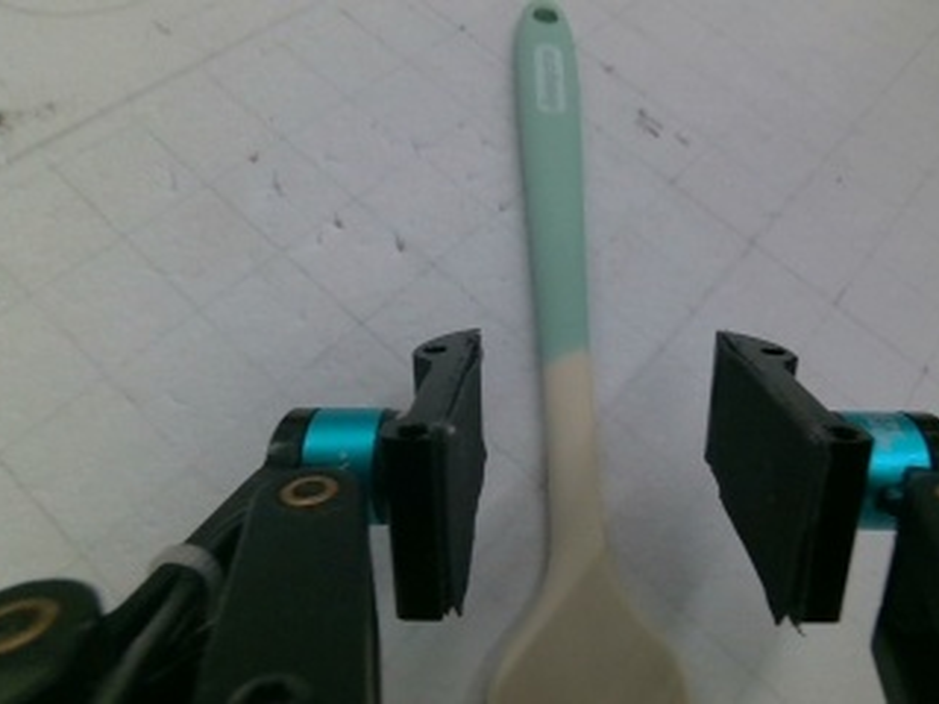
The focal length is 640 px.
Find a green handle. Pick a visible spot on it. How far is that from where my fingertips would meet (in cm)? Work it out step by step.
Where the fingertips would meet: pixel (595, 387), depth ~ 11.2 cm
Green handle: pixel (547, 80), depth ~ 15.7 cm
Forward = object depth - fingertip depth = 15.7 - 11.2 = 4.5 cm
Right of the fingertips ~ -0.7 cm
Down from the fingertips ~ -7.3 cm
Straight-line distance = sqrt(forward**2 + right**2 + down**2) = sqrt(4.5**2 + (-0.7)**2 + (-7.3)**2) = 8.6 cm
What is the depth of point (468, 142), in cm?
15.0
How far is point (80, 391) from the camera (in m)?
0.111
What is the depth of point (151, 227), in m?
0.127
